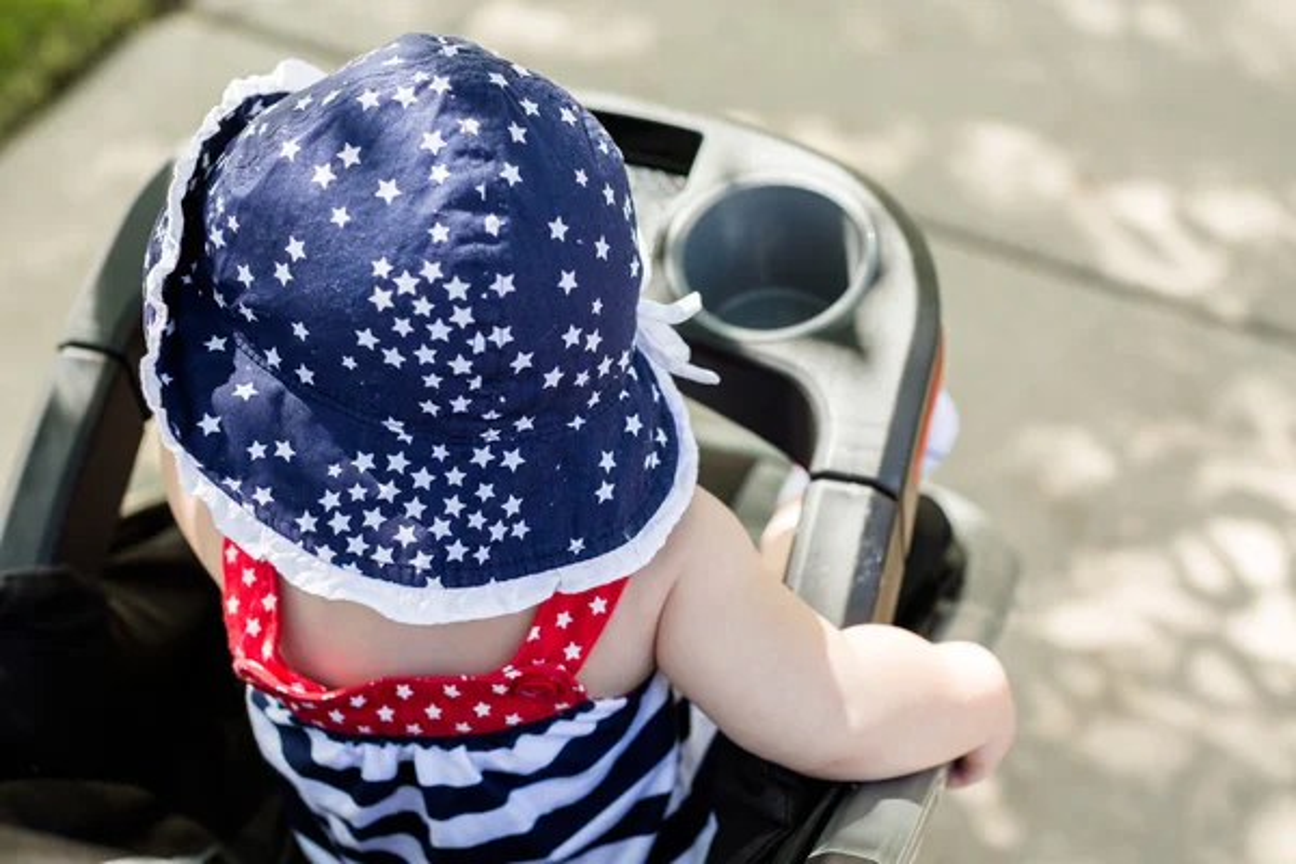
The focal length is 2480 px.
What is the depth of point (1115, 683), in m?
1.522
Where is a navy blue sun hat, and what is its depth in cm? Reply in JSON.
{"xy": [417, 338], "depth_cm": 83.8}
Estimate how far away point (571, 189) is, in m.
0.852
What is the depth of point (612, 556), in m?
0.918
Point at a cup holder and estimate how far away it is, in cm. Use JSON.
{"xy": [772, 260], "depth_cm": 119.7}
